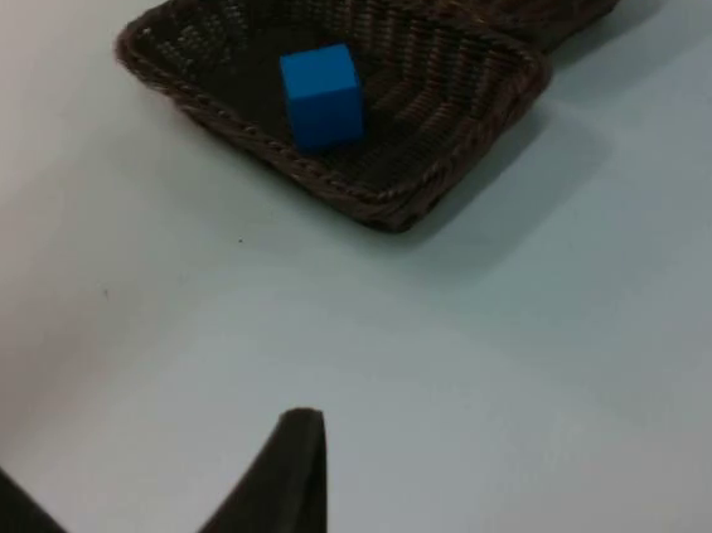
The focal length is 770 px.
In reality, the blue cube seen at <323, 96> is 5 centimeters wide.
